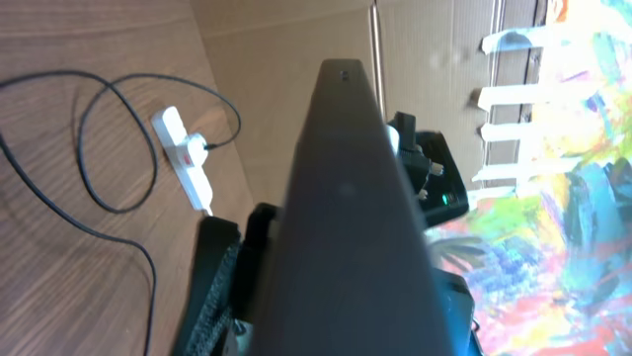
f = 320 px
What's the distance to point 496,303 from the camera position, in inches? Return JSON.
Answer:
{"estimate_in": 53}
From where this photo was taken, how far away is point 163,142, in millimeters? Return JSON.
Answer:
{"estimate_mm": 561}
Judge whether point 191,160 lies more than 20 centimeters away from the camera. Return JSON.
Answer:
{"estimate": true}
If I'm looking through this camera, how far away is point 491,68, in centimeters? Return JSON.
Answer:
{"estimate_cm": 86}
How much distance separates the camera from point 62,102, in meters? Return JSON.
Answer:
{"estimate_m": 0.37}
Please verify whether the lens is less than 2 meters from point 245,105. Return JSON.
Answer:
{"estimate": true}
